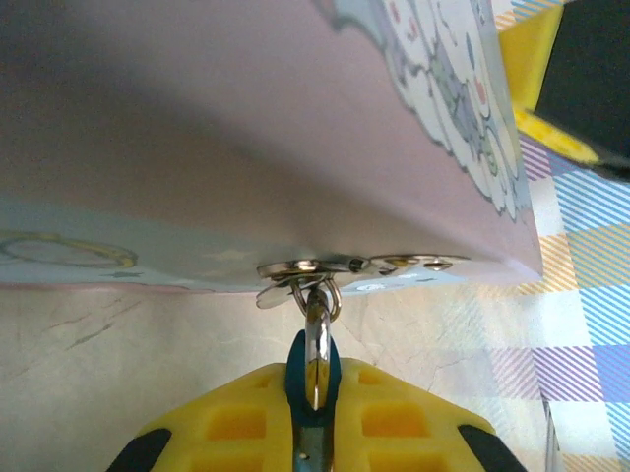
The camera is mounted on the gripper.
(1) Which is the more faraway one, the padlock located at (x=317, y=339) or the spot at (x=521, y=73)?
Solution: the spot at (x=521, y=73)
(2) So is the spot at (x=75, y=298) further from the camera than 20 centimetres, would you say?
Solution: no
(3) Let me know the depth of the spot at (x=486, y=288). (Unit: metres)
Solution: 0.401 metres
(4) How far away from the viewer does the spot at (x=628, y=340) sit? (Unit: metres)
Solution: 0.559 metres
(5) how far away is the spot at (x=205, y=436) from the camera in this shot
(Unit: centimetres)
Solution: 6.1 centimetres
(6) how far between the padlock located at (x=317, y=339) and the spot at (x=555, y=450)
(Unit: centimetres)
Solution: 70.0 centimetres
